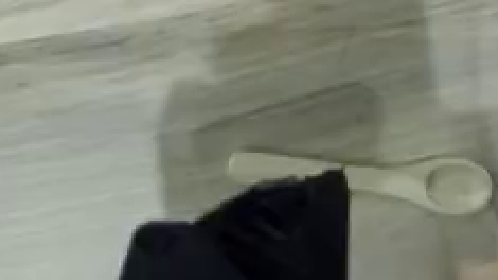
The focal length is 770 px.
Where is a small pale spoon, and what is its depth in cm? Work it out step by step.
Location: (378, 179)
Endpoints: (228, 166), (491, 190)
Apparent size = sqrt((491 - 228)^2 + (190 - 166)^2) = 264 px
Physical size ≈ 11.3 cm
Distance from the camera = focal length * physical size / apparent size = 770 * 11.3 / 264 = 33.0 cm
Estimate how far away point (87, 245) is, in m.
0.315
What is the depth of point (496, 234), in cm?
34.1
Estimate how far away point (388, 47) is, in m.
0.322
